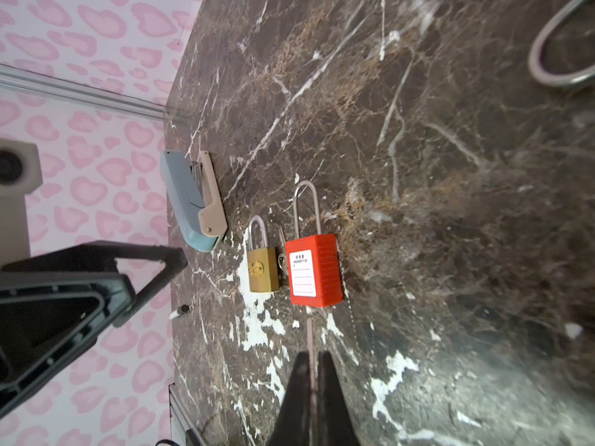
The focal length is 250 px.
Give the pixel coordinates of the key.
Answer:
(309, 333)

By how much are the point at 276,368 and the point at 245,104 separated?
272 mm

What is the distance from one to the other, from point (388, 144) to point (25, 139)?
2.760ft

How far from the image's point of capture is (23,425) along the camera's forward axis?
0.56 m

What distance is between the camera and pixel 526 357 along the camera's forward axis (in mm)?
94

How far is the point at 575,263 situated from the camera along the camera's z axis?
0.08 metres

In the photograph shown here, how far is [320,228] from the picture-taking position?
184mm

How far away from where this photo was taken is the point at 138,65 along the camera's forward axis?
2.004 feet

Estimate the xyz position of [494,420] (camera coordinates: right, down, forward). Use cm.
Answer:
(8.6, 8.0, 10.3)

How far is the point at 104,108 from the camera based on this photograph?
0.70m

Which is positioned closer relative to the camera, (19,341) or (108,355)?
(19,341)

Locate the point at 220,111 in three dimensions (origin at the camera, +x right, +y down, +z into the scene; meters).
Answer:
(-0.109, -0.149, 0.366)

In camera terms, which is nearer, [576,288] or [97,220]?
[576,288]

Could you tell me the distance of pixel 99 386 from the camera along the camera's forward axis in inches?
24.80

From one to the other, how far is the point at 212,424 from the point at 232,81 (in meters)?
0.49

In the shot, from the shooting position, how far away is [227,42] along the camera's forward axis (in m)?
0.34

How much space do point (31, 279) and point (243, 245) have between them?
0.19m

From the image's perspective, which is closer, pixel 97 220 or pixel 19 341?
pixel 19 341
